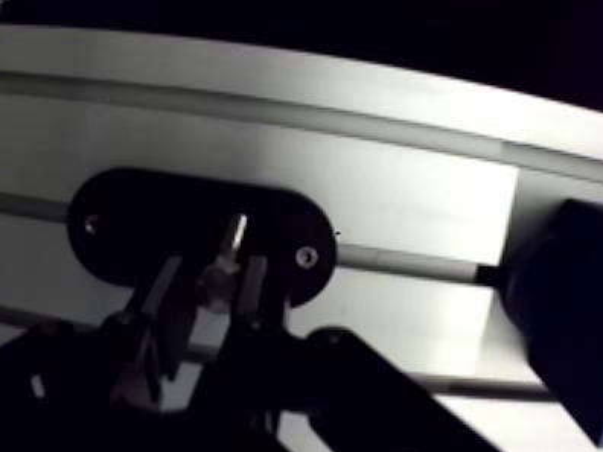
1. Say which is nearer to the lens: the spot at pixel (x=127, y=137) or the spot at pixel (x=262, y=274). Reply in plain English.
In the depth comparison of the spot at pixel (x=127, y=137) and the spot at pixel (x=262, y=274), the closer one is the spot at pixel (x=262, y=274).
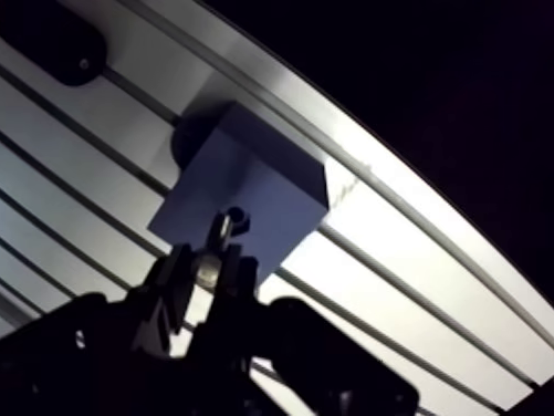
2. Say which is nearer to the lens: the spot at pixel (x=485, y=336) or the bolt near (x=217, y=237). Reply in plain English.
In the depth comparison of the spot at pixel (x=485, y=336) and the bolt near (x=217, y=237), the closer one is the bolt near (x=217, y=237).
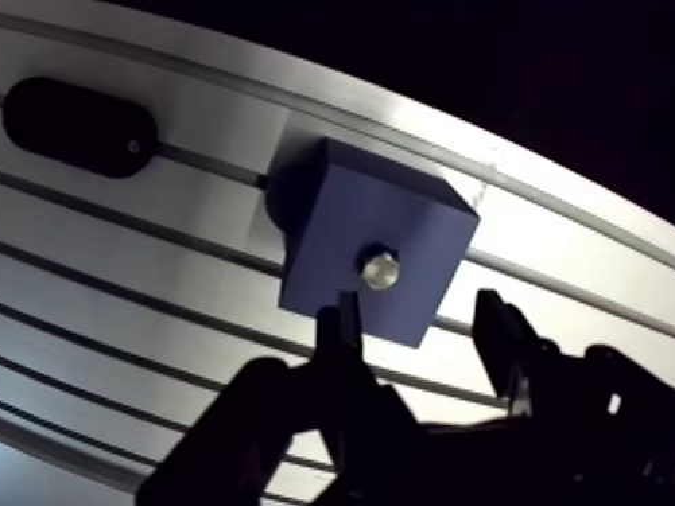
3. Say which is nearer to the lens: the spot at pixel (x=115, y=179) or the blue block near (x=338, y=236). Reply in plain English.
In the depth comparison of the spot at pixel (x=115, y=179) and the blue block near (x=338, y=236), the closer one is the blue block near (x=338, y=236).
